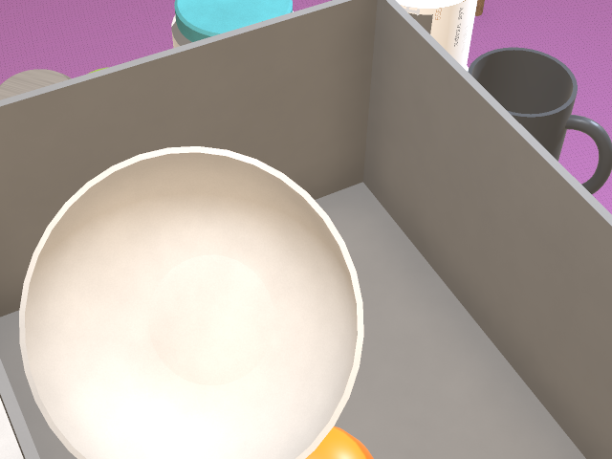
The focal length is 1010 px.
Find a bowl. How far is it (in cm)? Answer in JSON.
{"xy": [191, 313], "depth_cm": 52.8}
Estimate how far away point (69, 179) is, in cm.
61.1
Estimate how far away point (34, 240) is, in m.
0.631
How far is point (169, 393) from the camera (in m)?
0.526
